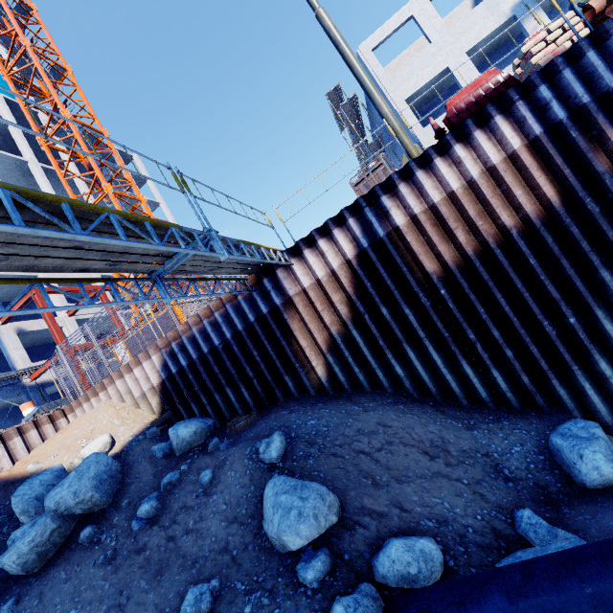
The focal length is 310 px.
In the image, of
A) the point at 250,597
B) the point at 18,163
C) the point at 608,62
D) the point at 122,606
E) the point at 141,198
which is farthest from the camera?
the point at 18,163

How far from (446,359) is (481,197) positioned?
4.10 meters

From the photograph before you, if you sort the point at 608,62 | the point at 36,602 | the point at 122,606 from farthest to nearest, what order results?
the point at 608,62 → the point at 36,602 → the point at 122,606

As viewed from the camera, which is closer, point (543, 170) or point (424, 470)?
point (424, 470)

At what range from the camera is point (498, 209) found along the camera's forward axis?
7.26m

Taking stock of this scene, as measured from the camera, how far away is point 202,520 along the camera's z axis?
20.5 ft

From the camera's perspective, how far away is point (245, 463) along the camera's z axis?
697 centimetres

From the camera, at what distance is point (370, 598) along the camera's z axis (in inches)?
161

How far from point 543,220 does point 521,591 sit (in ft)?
23.2

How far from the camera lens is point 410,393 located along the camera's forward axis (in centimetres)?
822

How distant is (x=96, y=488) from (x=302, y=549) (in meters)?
5.43

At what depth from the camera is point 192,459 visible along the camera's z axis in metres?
7.90

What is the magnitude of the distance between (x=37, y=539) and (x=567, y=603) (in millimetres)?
9204

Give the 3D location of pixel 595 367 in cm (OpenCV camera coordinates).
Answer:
(664, 140, 705)

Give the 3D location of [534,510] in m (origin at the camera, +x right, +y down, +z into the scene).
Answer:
(4.07, 3.64, 5.46)

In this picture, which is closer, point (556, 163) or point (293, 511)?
point (293, 511)

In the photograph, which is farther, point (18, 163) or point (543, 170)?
point (18, 163)

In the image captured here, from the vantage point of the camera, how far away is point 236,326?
9648 mm

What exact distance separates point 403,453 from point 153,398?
337 inches

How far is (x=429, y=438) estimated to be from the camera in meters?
6.96

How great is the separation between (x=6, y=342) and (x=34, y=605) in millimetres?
18749

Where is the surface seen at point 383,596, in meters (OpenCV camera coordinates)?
(1.07, 4.01, 4.24)

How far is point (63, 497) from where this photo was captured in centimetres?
697
